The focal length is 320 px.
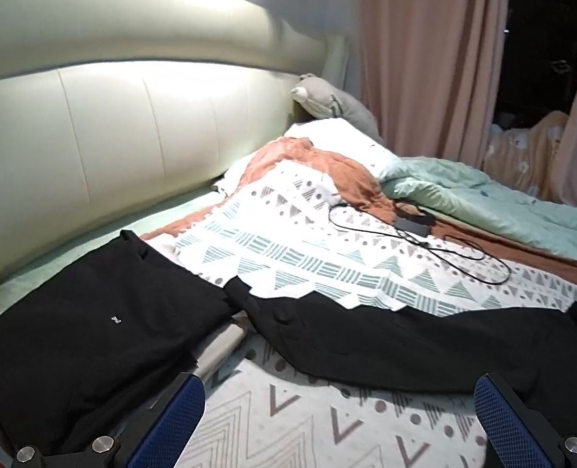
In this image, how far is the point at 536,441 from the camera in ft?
0.167

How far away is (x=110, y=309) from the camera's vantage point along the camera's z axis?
339mm

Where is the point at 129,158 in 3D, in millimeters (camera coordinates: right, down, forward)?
(-358, -178, 654)

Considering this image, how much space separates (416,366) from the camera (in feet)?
1.229

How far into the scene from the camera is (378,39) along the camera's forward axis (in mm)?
1341

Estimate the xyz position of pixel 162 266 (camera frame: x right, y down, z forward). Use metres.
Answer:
(-0.183, 0.041, 0.443)

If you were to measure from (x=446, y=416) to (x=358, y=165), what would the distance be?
0.791 m

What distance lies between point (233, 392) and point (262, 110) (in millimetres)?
939

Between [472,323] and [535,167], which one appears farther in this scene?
[535,167]

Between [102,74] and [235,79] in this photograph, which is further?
[235,79]

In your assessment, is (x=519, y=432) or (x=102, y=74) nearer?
(x=519, y=432)

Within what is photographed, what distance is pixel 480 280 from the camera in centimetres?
64.3

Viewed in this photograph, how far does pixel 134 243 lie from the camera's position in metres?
0.465

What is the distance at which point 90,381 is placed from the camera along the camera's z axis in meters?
0.238

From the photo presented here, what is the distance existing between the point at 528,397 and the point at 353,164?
80.0 centimetres

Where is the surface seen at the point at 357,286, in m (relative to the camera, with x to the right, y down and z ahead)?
(0.128, 0.097, 0.583)

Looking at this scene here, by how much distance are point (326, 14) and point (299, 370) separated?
5.463 ft

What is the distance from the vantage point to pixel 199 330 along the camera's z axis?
13.49 inches

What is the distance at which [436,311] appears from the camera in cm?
54.2

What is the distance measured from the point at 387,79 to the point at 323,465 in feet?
5.087

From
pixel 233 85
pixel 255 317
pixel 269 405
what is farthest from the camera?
pixel 233 85

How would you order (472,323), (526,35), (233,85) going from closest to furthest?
(472,323)
(233,85)
(526,35)

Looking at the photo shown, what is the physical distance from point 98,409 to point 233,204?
2.023 ft
